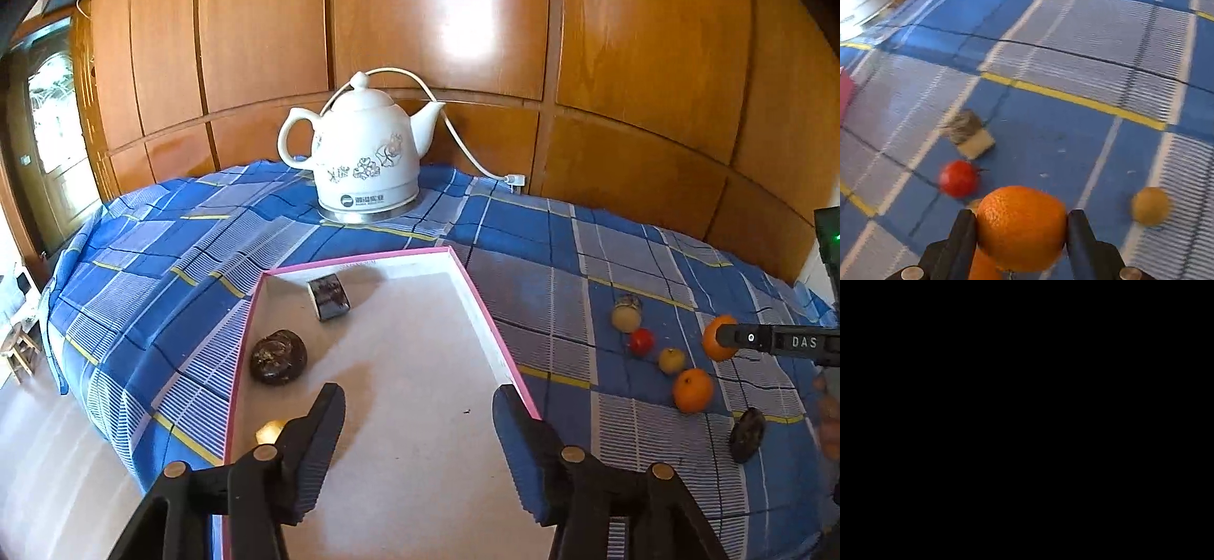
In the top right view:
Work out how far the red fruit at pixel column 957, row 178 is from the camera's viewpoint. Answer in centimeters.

19.2 cm.

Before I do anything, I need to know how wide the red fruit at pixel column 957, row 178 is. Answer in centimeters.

2.8 cm.

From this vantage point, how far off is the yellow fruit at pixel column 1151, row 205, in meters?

0.157 m.

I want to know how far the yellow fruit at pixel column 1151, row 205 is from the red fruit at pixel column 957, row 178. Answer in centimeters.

12.2 cm.

